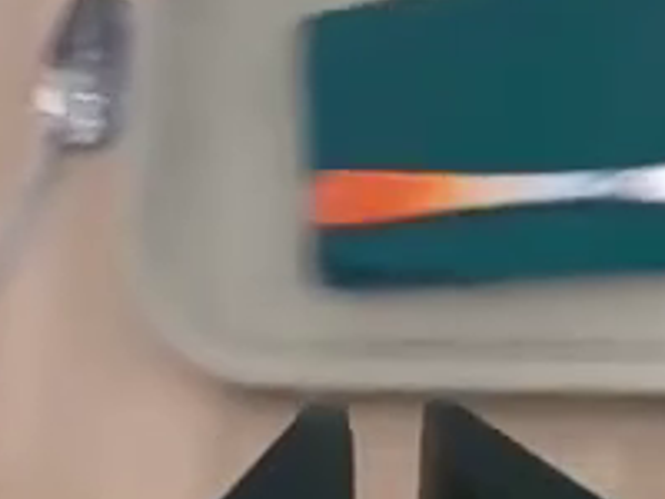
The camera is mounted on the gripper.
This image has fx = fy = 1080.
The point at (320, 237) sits 41 cm from the camera.
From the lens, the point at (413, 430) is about 38 cm away.
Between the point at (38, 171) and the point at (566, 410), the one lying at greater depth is the point at (38, 171).
